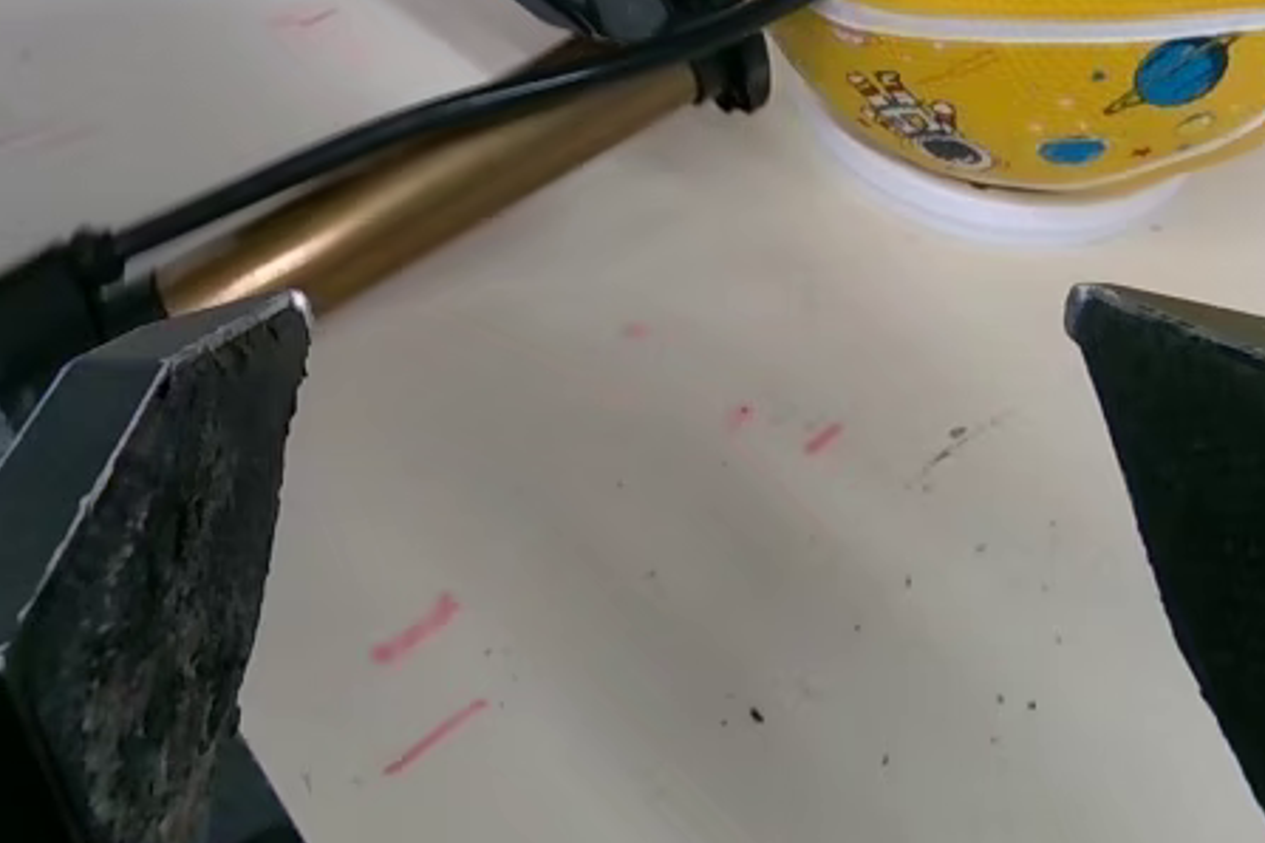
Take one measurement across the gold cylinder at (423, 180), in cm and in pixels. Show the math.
Physical size: about 2.4 cm
Edges: (405, 145), (452, 235)
Size in pixels = sqrt((452 - 405)^2 + (235 - 145)^2) = 102 px
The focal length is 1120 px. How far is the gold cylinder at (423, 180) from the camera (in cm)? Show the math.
Depth = focal length * physical size / size in pixels = 1120 * 2.4 / 102 = 26.4 cm
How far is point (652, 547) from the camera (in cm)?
22.8
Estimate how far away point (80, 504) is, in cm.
6.2
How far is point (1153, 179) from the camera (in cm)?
26.5
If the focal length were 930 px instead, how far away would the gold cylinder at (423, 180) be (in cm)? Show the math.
Depth = focal length * physical size / size in pixels = 930 * 2.4 / 102 = 21.9 cm
